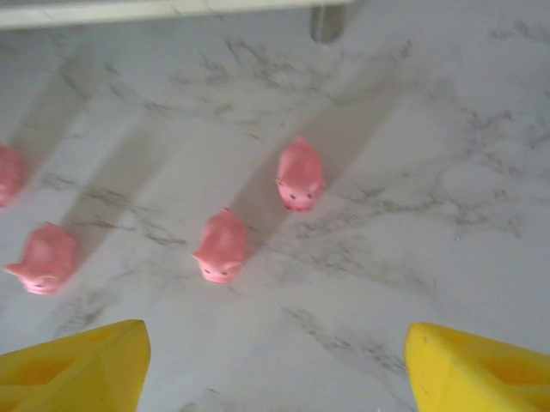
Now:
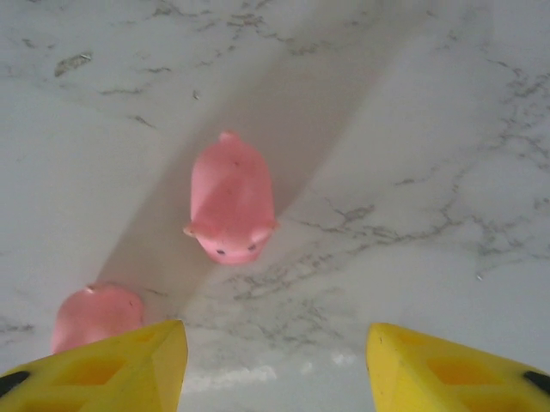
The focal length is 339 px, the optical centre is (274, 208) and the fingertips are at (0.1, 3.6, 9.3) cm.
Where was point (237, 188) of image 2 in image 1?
[303, 162]
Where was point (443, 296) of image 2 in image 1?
[432, 249]
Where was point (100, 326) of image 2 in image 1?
[229, 230]
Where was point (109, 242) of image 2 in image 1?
[231, 197]
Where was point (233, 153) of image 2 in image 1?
[302, 146]
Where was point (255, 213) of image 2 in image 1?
[313, 175]
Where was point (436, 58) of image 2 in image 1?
[421, 107]
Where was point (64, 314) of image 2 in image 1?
[210, 222]
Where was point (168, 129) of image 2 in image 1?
[267, 140]
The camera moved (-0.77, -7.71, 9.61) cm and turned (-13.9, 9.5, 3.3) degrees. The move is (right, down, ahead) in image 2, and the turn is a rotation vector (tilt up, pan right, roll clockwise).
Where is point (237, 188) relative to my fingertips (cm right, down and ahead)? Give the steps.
In image 1: (303, 162)
Lens distortion: small
Without the rotation = (303, 162) rotated by (13.9, -9.5, -3.3) degrees = (241, 73)
Disparity in y = 73 - 188 = -115 px
Pixels from centre = 73 - 208 = -135 px
Depth = (focal length * move down - pixels from centre * move ahead) / disparity = (339 * (-7.71) - (-135) * 9.61) / (-115) = (-2613.69 - (-1297.35)) / (-115) = -1316.34 / (-115) = 11.4 cm
Right of the camera = (x - centre x) * depth / focal length = (237 - 274) * 11.4 / 339 = -1.2 cm
Down from the camera = (y - centre y) * depth / focal length = (188 - 208) * 11.4 / 339 = -0.7 cm
From the fingertips = (right, down, depth) - fingertips = (-1.2, -0.7, 11.4) - (0.1, 3.6, 9.3) = (-1.3, -4.3, 2.1) cm
Would the fingertips close on that exact spot? no
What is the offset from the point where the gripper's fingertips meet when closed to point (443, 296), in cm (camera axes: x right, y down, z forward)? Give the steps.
In image 1: (432, 249)
Lens distortion: small
Without the rotation = (432, 249) rotated by (13.9, -9.5, -3.3) degrees = (368, 159)
Disparity in y = 159 - 296 = -137 px
Pixels from centre = 159 - 208 = -49 px
Depth = (focal length * move down - pixels from centre * move ahead) / disparity = (339 * (-7.71) - (-49) * 9.61) / (-137) = (-2613.69 - (-470.89)) / (-137) = -2142.8 / (-137) = 15.6 cm
Right of the camera = (x - centre x) * depth / focal length = (443 - 274) * 15.6 / 339 = 7.8 cm
Down from the camera = (y - centre y) * depth / focal length = (296 - 208) * 15.6 / 339 = 4.0 cm
From the fingertips = (right, down, depth) - fingertips = (7.8, 4.0, 15.6) - (0.1, 3.6, 9.3) = (7.7, 0.4, 6.3) cm
Would the fingertips close on that exact spot? no
